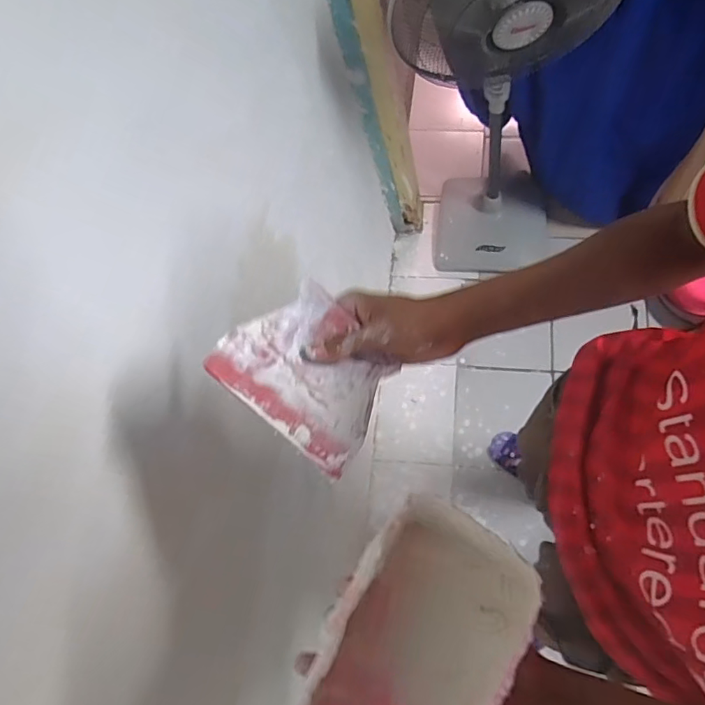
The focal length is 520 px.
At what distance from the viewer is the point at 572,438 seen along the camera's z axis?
1.666ft

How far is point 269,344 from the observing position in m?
0.393

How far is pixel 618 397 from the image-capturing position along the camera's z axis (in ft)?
1.468

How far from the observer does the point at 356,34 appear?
109.2 cm

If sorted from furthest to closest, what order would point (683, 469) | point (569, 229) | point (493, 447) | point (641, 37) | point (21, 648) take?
point (569, 229)
point (493, 447)
point (641, 37)
point (21, 648)
point (683, 469)

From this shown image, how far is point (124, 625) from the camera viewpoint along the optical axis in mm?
1081

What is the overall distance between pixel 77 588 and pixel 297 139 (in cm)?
118.8

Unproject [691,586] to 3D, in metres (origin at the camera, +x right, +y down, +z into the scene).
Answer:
(0.206, 0.140, 0.311)

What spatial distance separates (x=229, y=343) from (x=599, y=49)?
1.384 m

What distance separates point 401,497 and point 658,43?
1512 mm

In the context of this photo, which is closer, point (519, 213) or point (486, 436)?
point (486, 436)

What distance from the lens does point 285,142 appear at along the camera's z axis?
155.7 cm

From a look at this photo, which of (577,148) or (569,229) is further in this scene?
(569,229)

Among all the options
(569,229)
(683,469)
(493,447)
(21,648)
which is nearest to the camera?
(683,469)

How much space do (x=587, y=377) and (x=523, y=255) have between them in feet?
4.780

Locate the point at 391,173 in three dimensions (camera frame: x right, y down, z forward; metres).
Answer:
(0.135, -0.593, 1.631)

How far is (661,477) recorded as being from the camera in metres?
0.334

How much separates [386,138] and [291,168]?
0.320 metres

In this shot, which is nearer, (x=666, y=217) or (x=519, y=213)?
(x=666, y=217)

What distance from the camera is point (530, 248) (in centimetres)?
185.5

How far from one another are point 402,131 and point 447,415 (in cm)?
90.3

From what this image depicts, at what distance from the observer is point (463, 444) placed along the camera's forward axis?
1662 millimetres

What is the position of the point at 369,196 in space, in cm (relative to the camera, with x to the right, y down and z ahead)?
(6.7, -54.8, 174.6)
